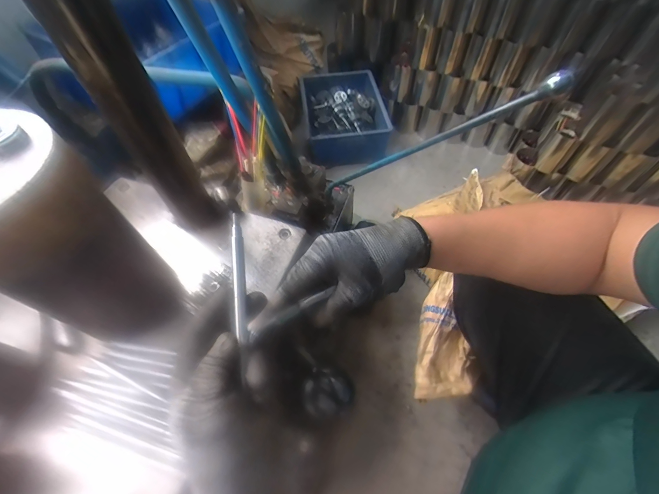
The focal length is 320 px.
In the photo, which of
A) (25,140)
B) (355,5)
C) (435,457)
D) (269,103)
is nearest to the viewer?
(25,140)

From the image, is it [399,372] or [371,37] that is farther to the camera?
[371,37]

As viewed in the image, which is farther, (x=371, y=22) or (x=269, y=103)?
(x=371, y=22)

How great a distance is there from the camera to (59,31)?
0.933ft

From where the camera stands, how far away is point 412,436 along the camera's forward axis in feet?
2.40

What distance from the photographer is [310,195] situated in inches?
26.76

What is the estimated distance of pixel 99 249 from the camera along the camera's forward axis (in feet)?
1.10

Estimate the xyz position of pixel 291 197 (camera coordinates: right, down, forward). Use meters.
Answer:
(-0.080, -0.104, 0.671)

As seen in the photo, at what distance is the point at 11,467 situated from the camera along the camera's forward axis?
33.9 centimetres

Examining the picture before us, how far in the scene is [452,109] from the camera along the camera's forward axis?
3.817 feet

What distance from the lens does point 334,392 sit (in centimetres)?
76.2

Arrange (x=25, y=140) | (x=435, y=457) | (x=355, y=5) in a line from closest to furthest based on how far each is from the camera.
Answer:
(x=25, y=140)
(x=435, y=457)
(x=355, y=5)

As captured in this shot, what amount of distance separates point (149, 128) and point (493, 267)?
0.43 m

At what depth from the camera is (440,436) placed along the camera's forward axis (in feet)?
2.41

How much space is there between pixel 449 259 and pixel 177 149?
1.240 feet

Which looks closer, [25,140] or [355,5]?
[25,140]

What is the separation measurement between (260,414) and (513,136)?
49.47 inches

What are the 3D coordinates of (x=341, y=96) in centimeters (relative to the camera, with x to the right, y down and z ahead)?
(4.6, -57.4, 122.3)

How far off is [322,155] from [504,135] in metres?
0.66

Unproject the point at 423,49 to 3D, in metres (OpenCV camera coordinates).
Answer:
(0.305, -0.640, 1.045)

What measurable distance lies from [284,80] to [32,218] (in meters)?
1.24

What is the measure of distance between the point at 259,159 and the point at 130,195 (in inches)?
9.36

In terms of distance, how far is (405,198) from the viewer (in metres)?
1.16
